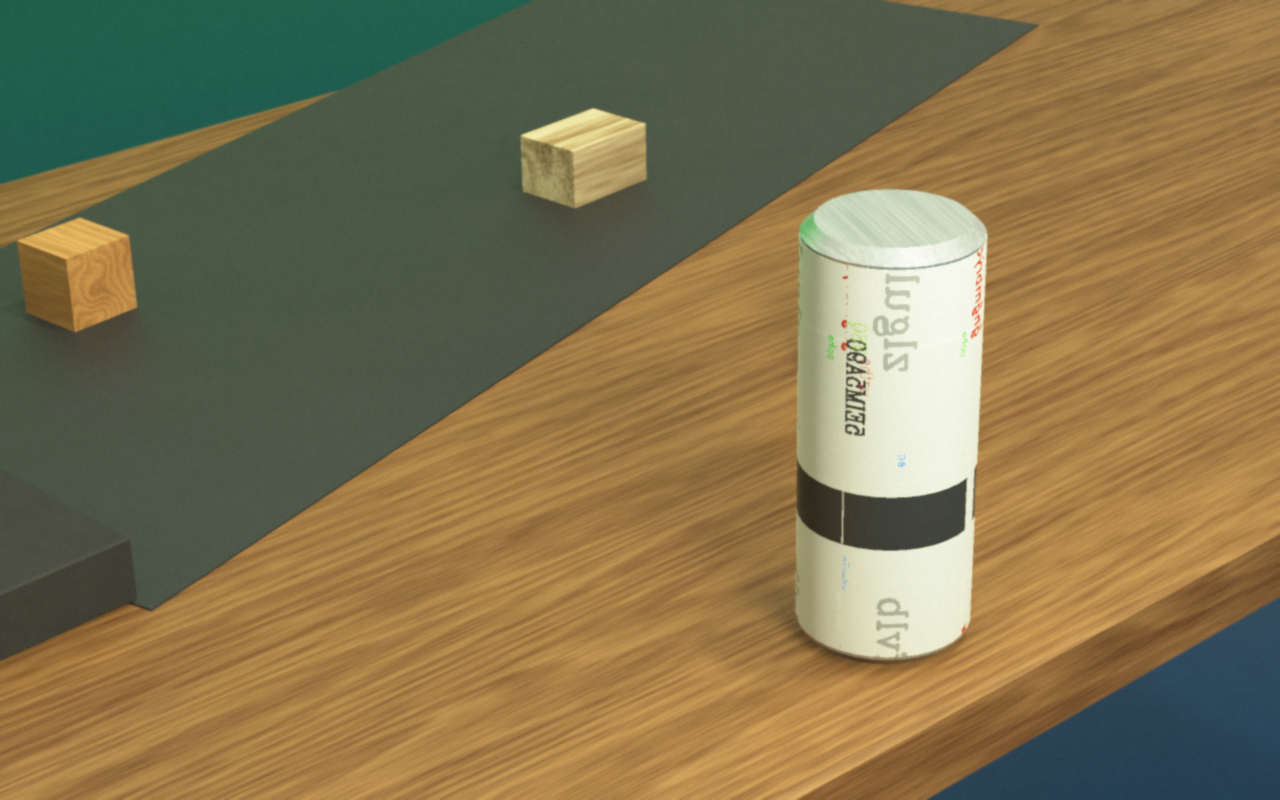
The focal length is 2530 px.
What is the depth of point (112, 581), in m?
0.786
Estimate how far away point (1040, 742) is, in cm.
218.8
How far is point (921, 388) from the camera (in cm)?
71.2
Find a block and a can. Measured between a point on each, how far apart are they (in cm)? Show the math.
Block: at (583, 157), depth ≈ 108.8 cm
Can: at (888, 422), depth ≈ 71.5 cm
Difference across the image ≈ 14.6 cm
Depth difference = 108.8 - 71.5 = 37.3 cm
Straight-line distance = √(difference across the image² + depth difference²) = √(14.6² + 37.3²) = 40.1 cm
